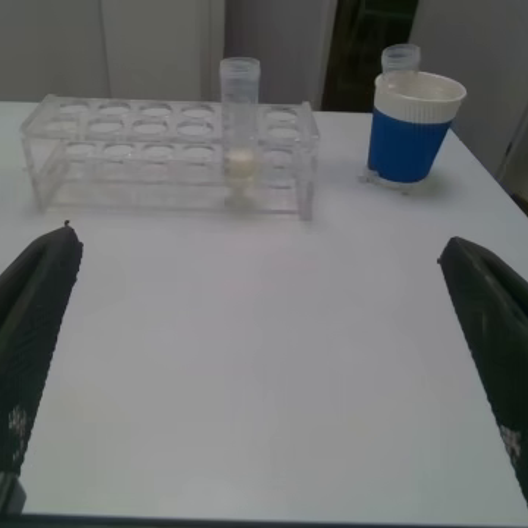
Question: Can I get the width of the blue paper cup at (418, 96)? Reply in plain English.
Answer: Around 2.4 in across.

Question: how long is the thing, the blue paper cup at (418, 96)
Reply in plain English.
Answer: Looks like 3.9 in.

